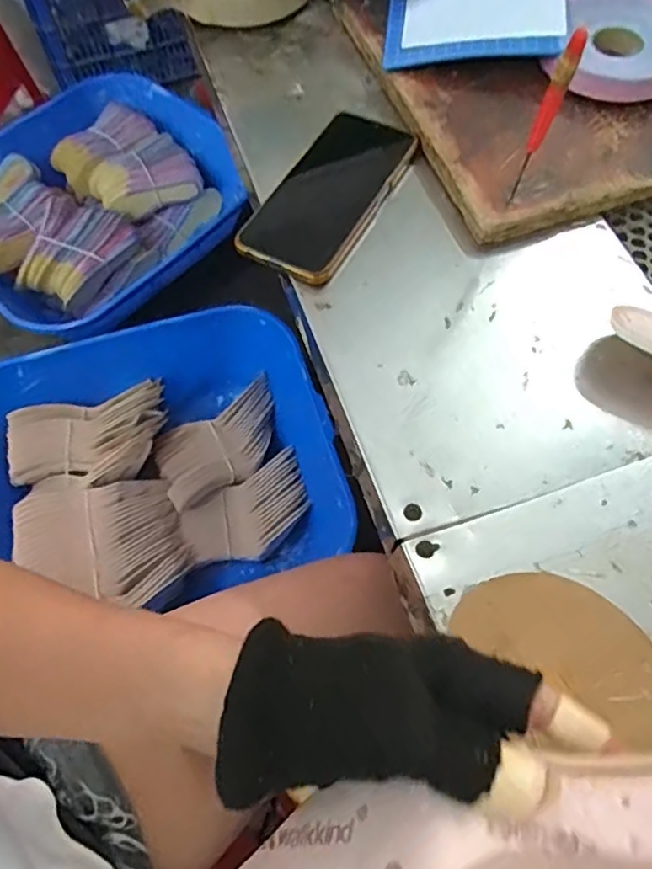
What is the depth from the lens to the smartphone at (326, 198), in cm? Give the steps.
Edge pixels: (380, 122), (273, 268)
Real size across the view ≈ 13.7 cm
Size in the image = sqrt((380 - 273)^2 + (268 - 122)^2) = 181 px
Focal length ≈ 620 px
Distance from the camera = focal length * real size / size in the image = 620 * 13.7 / 181 = 46.9 cm
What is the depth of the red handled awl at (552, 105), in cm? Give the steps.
Edge pixels: (582, 27), (509, 204)
Real size across the view ≈ 12.0 cm
Size in the image = sqrt((582 - 509)^2 + (204 - 27)^2) = 191 px
Distance from the camera = focal length * real size / size in the image = 620 * 12.0 / 191 = 39.0 cm
